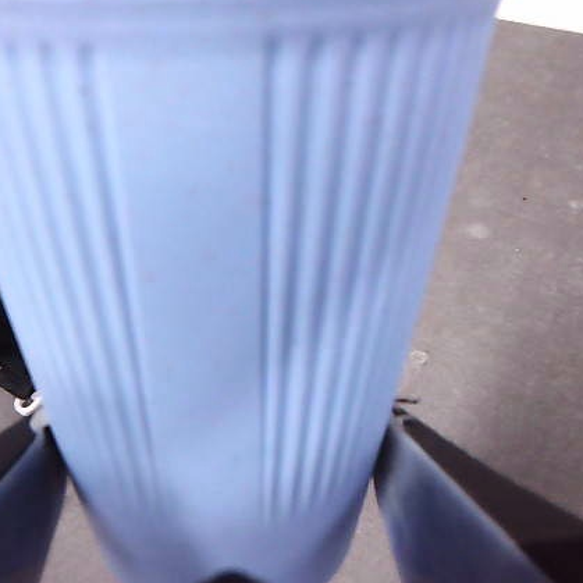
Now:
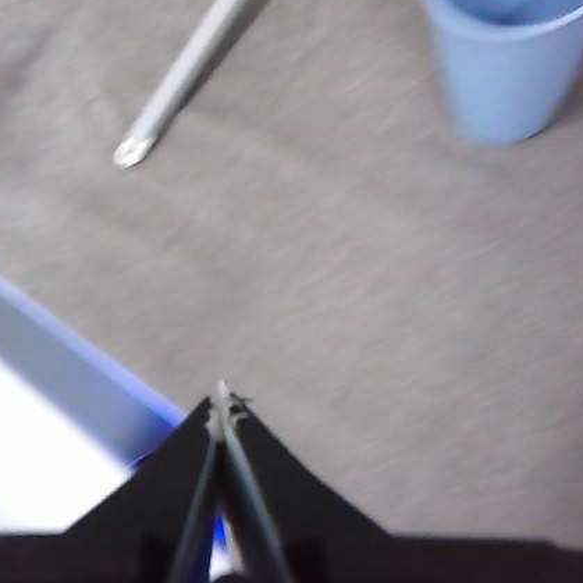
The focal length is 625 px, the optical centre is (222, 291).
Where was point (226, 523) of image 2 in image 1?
on the gripper
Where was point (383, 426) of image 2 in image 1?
out of view
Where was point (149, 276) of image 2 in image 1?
hidden
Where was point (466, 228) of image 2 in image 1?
hidden
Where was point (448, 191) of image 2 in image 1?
hidden
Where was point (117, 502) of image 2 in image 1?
on the gripper
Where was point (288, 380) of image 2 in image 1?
out of view
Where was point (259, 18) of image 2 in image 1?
hidden
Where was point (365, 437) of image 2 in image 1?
out of view
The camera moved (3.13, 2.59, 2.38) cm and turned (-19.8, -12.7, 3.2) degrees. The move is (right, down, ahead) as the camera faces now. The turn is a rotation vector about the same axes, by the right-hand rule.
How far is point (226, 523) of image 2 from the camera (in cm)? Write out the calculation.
Same point in image 1: it moves with the camera, so can't triangulate
Estimated depth ≈ 11.6 cm
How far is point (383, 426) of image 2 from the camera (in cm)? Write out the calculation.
Same point in image 1: out of view, so can't triangulate
Estimated depth ≈ 33.5 cm
